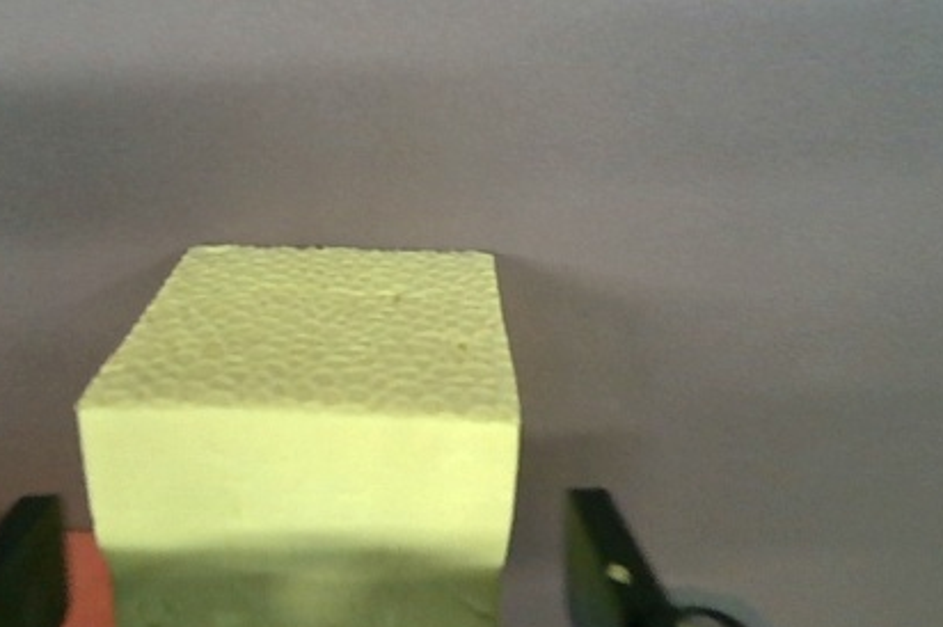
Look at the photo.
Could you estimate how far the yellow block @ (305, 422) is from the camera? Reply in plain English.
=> Maybe 11.7 centimetres.
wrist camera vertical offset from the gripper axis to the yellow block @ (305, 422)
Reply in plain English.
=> About 3.4 centimetres up.
